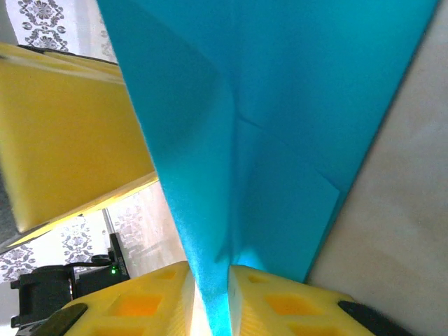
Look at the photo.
1. Per the end effector's camera, does it need to go up or down to point at the folded layers @ <266, 119>?
Up.
2. How far left or right of the fingertips is the folded layers @ <266, 119>?
Right by 10 millimeters.
3. What's the depth to the folded layers @ <266, 119>?
69 millimeters.
